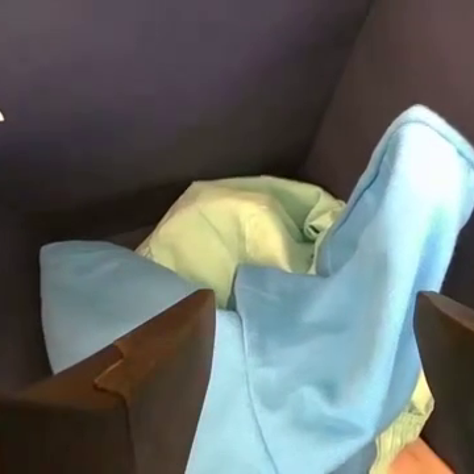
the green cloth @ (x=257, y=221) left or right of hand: Left
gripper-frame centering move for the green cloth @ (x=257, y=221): Left 1.0 inches, down 1.4 inches
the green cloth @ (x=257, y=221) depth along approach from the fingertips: 6.9 inches
